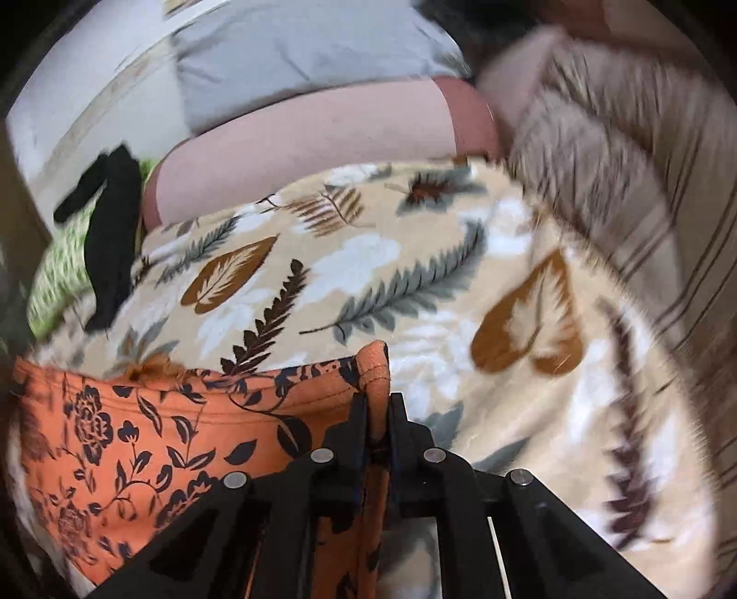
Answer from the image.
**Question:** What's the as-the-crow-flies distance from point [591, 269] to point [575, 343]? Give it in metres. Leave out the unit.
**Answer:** 0.133

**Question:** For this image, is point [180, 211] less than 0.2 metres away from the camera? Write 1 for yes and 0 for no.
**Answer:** 0

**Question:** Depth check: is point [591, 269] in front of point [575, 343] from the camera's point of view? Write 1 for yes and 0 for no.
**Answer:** 0

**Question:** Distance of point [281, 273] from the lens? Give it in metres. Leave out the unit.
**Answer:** 0.326

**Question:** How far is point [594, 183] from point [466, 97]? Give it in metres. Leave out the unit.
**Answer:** 0.301

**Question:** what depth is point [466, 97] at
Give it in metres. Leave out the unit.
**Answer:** 0.379

